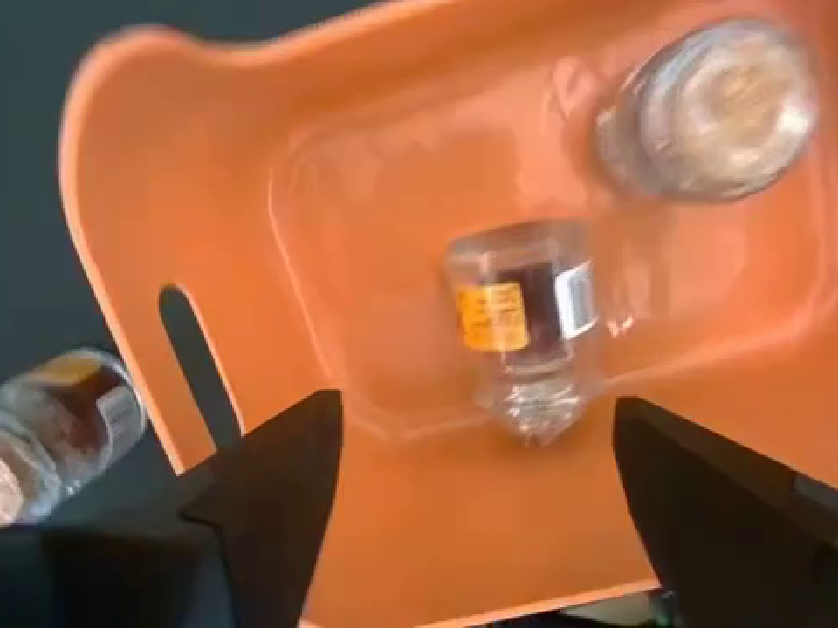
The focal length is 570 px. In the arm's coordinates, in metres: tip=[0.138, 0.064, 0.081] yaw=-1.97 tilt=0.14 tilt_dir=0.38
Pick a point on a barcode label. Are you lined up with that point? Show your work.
Barcode label: pixel (573, 279)
Going straight down, the gripper lands at: (486, 334)
Offset right in the picture: about 0.024 m
Offset up in the picture: about 0.015 m
Picture right, in the arm's axes = (cos(yaw), sin(yaw)) = (cos(-1.97), sin(-1.97)) = (-0.389, -0.921)
Picture up, in the arm's axes = (-sin(yaw), cos(yaw)) = (0.921, -0.389)
Move = offset right * picture right + offset up * picture up = 0.024 * (-0.389, -0.921) + 0.015 * (0.921, -0.389) = (0.004, -0.028) m
Goal = tip + move = (0.138, 0.064) + (0.004, -0.028) = (0.142, 0.036) m
Distance to move = sqrt(0.004^2 + (-0.028)^2) = 0.028 m
Lined up (within 0.02 m)? 0.028 >= 0.02, so no
